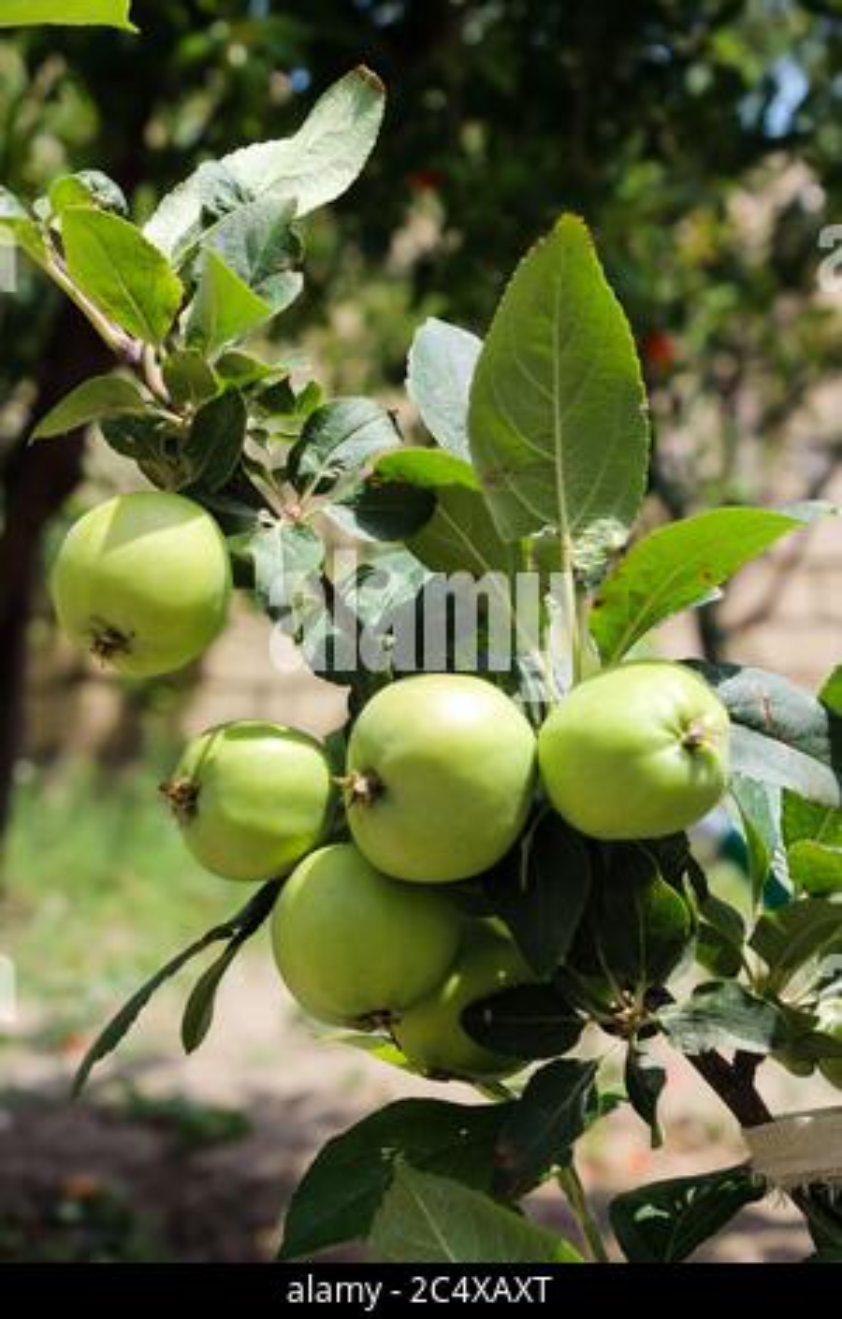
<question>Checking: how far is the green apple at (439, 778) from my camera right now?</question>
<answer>0.618 metres.</answer>
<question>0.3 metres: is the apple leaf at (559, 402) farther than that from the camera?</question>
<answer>Yes.</answer>
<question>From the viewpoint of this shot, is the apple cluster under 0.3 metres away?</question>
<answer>No.</answer>
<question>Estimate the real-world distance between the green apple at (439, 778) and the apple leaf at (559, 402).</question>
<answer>0.104 metres.</answer>
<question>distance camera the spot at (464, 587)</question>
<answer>0.682 metres.</answer>
